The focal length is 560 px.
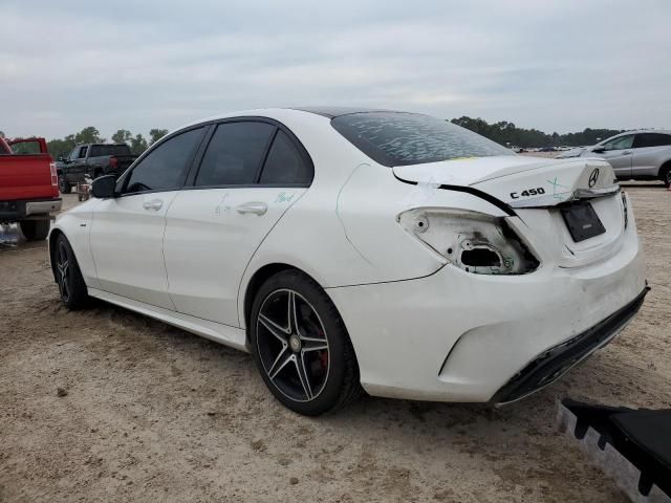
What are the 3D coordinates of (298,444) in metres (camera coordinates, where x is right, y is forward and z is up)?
(-0.17, 2.59, -0.89)

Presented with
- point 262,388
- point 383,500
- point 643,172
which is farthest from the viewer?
point 643,172

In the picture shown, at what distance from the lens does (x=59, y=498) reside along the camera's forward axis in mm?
2268

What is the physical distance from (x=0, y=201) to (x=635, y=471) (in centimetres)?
860

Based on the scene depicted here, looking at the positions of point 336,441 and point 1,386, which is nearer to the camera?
point 336,441

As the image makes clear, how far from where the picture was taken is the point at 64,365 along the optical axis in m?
3.63

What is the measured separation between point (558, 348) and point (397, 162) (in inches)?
40.5

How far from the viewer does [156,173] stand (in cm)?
392

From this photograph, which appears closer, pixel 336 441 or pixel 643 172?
pixel 336 441

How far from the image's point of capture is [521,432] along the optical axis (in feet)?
8.62

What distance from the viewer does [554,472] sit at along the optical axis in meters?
2.30

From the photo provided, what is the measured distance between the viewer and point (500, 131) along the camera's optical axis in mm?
79750

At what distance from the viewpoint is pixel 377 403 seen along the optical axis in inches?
116

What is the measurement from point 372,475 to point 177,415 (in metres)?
1.13

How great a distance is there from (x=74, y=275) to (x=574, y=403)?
4055 mm

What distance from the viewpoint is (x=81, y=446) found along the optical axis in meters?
2.64

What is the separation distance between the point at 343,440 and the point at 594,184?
165 cm

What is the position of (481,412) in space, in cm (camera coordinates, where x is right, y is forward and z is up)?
(73, 283, -81)

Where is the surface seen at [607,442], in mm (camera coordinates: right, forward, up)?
(927, 1921, -652)

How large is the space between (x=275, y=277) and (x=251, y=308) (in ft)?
1.06

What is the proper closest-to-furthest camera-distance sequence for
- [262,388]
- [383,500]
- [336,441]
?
[383,500] → [336,441] → [262,388]

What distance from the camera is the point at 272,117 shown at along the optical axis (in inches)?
123

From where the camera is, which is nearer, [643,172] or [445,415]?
[445,415]
